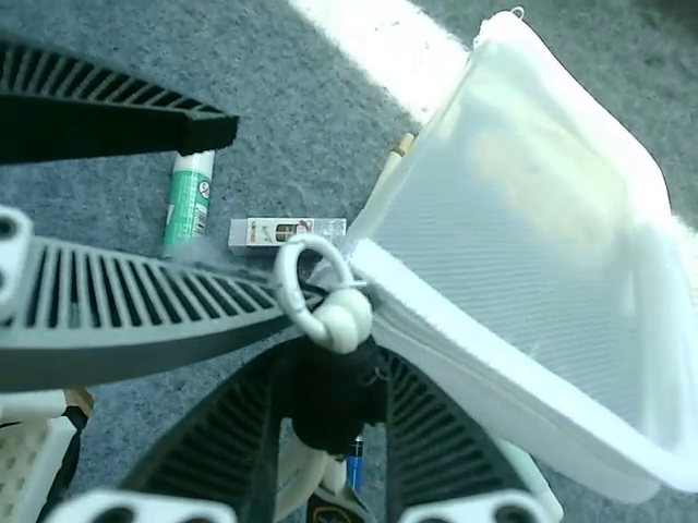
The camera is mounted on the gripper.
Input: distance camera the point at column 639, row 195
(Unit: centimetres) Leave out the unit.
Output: 27.7
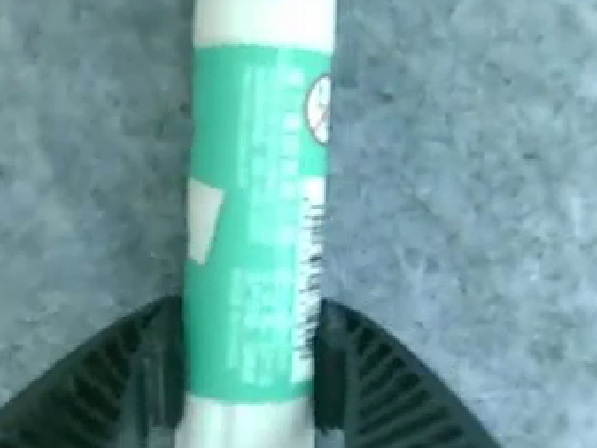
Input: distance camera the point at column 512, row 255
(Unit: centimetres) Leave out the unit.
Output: 12.2
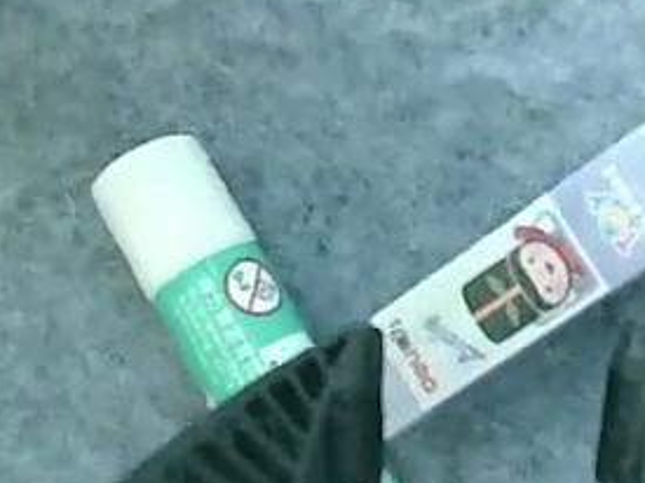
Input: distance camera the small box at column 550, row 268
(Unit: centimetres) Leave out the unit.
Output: 14.2
